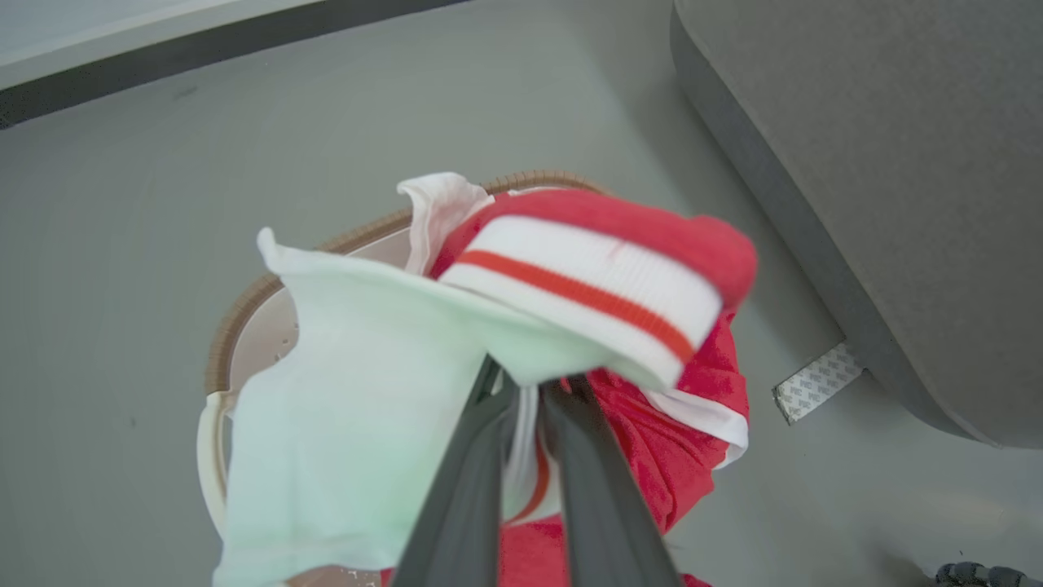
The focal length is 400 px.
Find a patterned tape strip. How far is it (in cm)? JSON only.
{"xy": [816, 381], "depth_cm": 43.6}
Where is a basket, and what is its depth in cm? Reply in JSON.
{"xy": [235, 314], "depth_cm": 23.3}
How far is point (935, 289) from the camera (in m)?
0.295
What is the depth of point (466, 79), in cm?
49.3
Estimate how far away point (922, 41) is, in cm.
24.6
